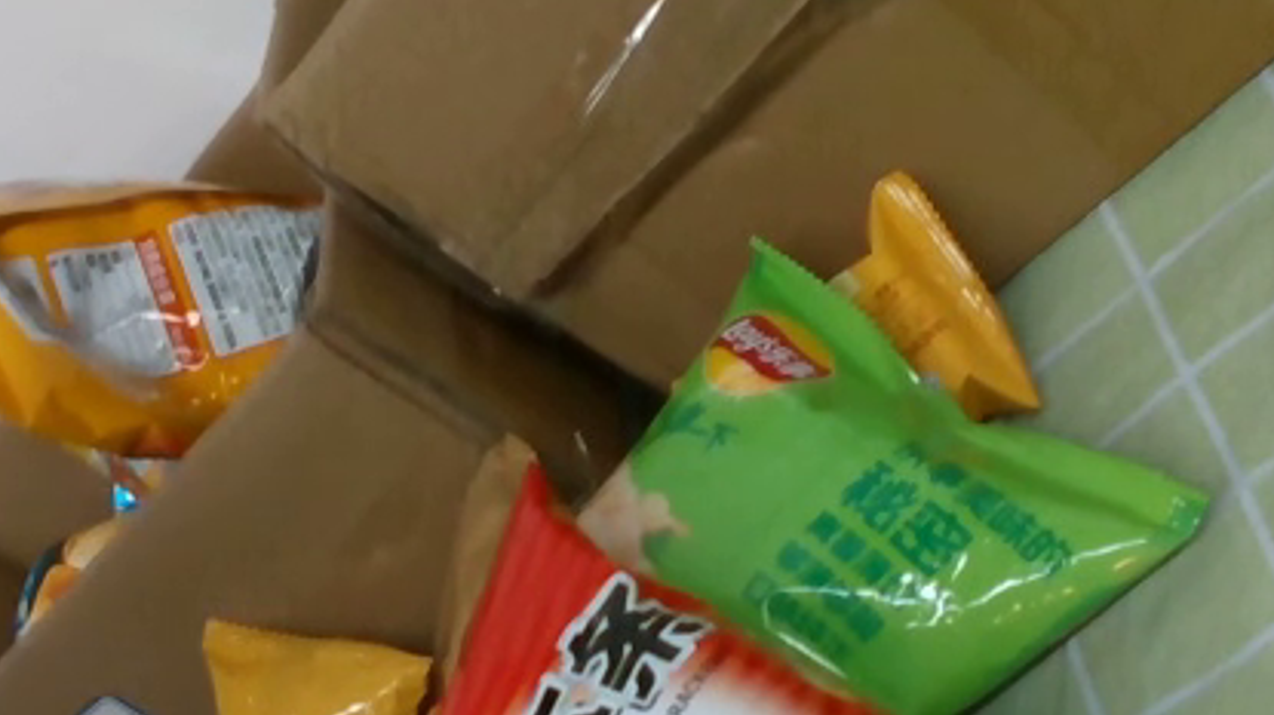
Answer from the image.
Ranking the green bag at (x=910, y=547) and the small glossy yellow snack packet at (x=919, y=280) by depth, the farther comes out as the small glossy yellow snack packet.
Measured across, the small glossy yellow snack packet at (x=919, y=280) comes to 3 centimetres.
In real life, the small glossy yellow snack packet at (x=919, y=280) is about 6 centimetres long.
